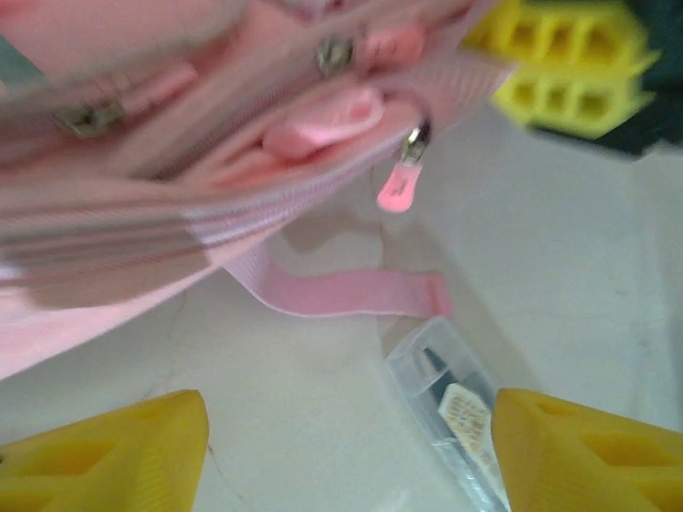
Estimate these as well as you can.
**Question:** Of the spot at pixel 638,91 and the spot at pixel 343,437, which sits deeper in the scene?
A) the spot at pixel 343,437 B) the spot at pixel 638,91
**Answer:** A

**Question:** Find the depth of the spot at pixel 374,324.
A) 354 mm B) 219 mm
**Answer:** B

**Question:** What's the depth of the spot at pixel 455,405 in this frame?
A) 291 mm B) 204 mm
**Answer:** B

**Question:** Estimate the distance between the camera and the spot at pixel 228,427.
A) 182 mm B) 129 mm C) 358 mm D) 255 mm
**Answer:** A

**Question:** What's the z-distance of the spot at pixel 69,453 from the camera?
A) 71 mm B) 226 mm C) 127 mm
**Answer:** A

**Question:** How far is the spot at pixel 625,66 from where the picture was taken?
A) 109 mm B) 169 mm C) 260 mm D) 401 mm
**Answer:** A

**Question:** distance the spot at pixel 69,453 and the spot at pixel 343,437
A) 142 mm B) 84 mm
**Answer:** A

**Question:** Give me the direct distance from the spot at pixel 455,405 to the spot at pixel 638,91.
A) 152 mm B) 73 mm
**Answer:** A

